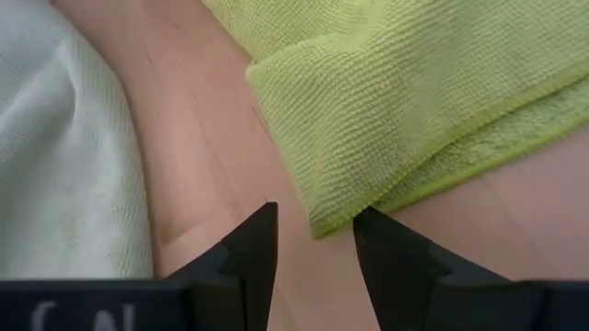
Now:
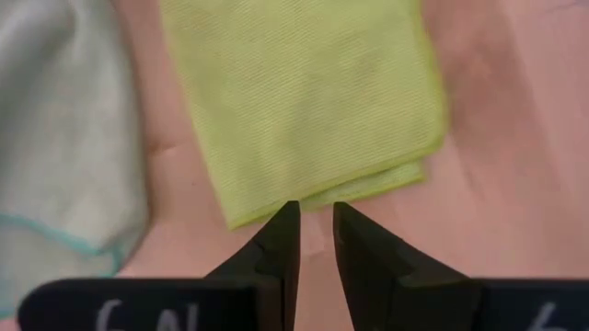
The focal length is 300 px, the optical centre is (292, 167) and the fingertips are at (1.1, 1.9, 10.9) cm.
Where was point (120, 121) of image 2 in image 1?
[118, 202]
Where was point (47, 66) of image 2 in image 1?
[46, 155]
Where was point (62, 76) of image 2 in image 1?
[61, 165]
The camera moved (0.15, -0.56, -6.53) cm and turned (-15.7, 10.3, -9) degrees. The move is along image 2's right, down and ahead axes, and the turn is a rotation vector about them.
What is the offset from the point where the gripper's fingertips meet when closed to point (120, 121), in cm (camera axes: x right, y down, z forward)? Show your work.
In image 1: (118, 202)
Lens distortion: small
Without the rotation = (118, 202) rotated by (15.7, -10.3, 9) degrees = (35, 81)
Disparity in x = 35 - 120 = -85 px
Pixels from centre = 35 - 292 = -257 px
Depth = (focal length · move right - pixels from centre · move ahead) / disparity = (300 · 0.15 - (-257) · (-6.53)) / (-85) = (45 - 1678.21) / (-85) = -1633.21 / (-85) = 19.2 cm
Right of the camera = (x - centre x) · depth / focal length = (120 - 292) · 19.2 / 300 = -11.0 cm
Down from the camera = (y - centre y) · depth / focal length = (121 - 167) · 19.2 / 300 = -2.9 cm
From the fingertips = (right, down, depth) - fingertips = (-11.0, -2.9, 19.2) - (1.1, 1.9, 10.9) = (-12.1, -4.8, 8.3) cm
Between the fingers? no
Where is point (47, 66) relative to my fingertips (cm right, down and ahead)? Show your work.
In image 1: (46, 155)
Lens distortion: small
Without the rotation = (46, 155) rotated by (15.7, -10.3, 9) degrees = (-74, 2)
Disparity in x = -74 - 47 = -121 px
Pixels from centre = -74 - 292 = -366 px
Depth = (focal length · move right - pixels from centre · move ahead) / disparity = (300 · 0.15 - (-366) · (-6.53)) / (-121) = (45 - 2389.98) / (-121) = -2344.98 / (-121) = 19.4 cm
Right of the camera ≈ -16.1 cm
Down from the camera ≈ -6.6 cm
From the fingertips = (right, down, depth) - fingertips = (-16.1, -6.6, 19.4) - (1.1, 1.9, 10.9) = (-17.2, -8.5, 8.5) cm
Between the fingers? no
